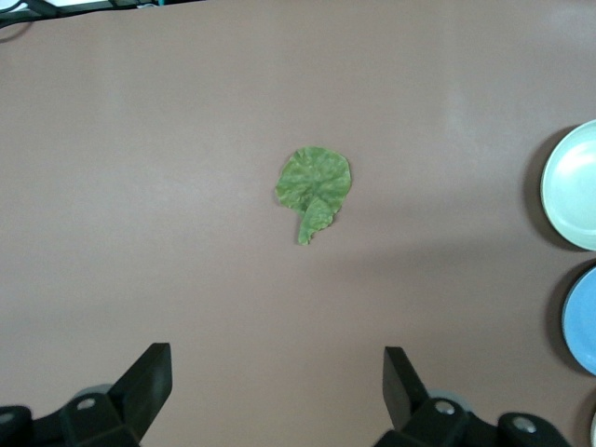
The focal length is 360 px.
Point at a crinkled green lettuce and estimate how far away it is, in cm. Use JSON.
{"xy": [315, 189], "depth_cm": 54.7}
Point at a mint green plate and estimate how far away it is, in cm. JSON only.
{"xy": [573, 186], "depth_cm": 54.9}
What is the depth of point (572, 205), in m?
0.550
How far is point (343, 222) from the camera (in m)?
0.557
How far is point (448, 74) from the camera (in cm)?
54.1
